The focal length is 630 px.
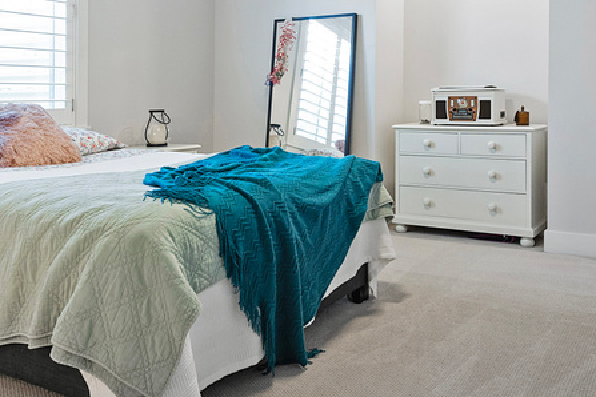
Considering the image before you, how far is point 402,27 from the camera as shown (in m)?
4.86

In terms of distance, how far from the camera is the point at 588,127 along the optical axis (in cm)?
376

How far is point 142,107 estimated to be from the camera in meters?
4.61

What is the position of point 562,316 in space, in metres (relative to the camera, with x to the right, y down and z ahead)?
(1.16, 0.50, 2.84)

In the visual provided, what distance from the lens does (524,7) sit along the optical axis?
172 inches

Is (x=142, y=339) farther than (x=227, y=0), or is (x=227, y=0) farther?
(x=227, y=0)

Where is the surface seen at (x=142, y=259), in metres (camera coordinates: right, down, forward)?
(-0.42, 0.15, 1.78)

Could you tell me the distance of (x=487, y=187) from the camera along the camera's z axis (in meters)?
4.20

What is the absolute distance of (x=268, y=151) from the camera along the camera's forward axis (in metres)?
3.14

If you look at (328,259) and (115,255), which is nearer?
(115,255)

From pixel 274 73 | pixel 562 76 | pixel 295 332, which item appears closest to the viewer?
pixel 295 332

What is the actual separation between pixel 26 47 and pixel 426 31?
286 cm

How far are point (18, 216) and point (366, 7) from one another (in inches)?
123

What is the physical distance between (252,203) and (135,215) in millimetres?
420

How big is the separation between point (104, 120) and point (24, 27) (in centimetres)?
83

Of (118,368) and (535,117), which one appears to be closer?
(118,368)

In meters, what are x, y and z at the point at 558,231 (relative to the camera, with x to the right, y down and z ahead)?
(1.62, 0.19, 3.95)

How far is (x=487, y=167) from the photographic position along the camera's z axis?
4185mm

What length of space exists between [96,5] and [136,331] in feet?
10.0

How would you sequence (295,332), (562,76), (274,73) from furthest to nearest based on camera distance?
(274,73), (562,76), (295,332)

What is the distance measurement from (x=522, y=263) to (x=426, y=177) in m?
0.96

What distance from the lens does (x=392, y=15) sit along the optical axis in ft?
15.4

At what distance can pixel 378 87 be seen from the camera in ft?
14.9
